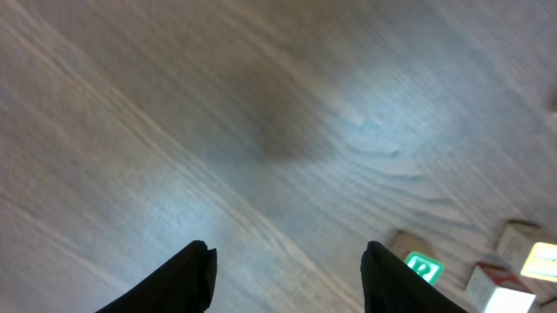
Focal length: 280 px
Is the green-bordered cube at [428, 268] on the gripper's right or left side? right
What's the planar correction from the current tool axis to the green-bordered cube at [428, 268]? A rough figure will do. 0.12 m right, 0.10 m down
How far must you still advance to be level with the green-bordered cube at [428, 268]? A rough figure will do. 0.09 m
